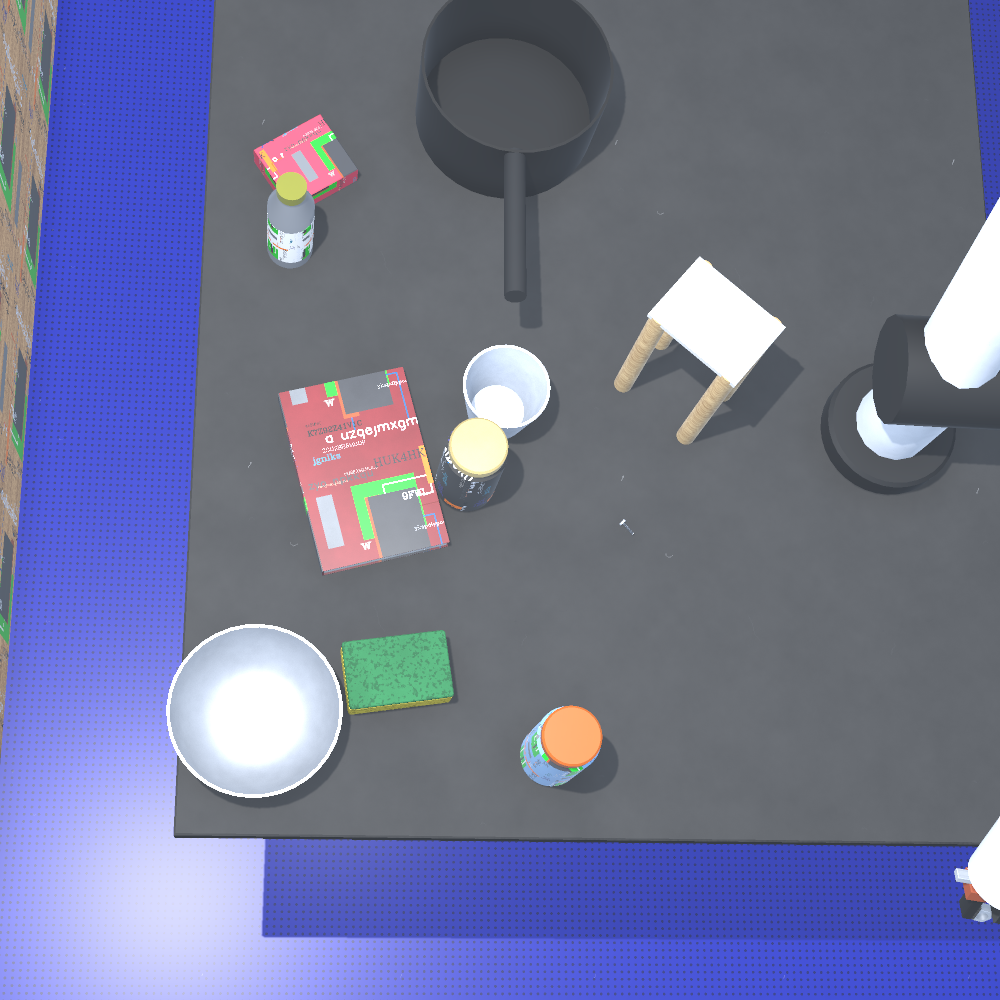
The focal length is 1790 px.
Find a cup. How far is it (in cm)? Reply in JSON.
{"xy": [506, 387], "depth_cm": 186.7}
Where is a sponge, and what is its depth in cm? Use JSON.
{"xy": [396, 672], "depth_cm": 173.8}
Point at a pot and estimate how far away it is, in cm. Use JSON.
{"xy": [512, 101], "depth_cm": 195.8}
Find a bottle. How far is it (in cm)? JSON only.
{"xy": [290, 221], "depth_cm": 177.2}
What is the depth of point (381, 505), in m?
1.801
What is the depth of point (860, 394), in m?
1.880
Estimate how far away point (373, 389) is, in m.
1.833
